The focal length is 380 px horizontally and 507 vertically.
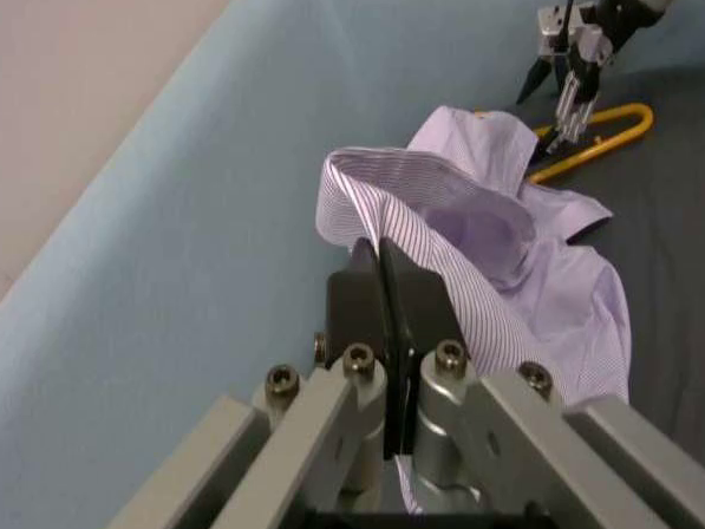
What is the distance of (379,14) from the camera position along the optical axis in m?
0.69

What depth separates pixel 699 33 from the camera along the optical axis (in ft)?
1.77

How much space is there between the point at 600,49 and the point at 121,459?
0.71 metres

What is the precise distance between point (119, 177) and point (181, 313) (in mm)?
143

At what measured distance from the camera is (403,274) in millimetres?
122

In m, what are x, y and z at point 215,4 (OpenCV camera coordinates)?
(-0.228, -0.323, 0.625)

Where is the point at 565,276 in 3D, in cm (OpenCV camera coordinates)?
(25.4, 1.1, 46.7)

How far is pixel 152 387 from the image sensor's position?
1.478ft

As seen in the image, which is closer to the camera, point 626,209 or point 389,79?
point 626,209

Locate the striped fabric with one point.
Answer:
[496,252]

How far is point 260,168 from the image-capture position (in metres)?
0.59

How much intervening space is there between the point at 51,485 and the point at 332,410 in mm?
453

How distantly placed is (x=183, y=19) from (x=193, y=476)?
0.64 m

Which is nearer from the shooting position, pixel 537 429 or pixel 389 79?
pixel 537 429

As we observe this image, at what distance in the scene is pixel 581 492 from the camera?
5.9 centimetres

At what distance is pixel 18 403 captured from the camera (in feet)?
1.19

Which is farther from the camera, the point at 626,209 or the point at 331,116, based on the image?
the point at 331,116

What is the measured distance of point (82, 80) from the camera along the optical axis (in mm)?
457
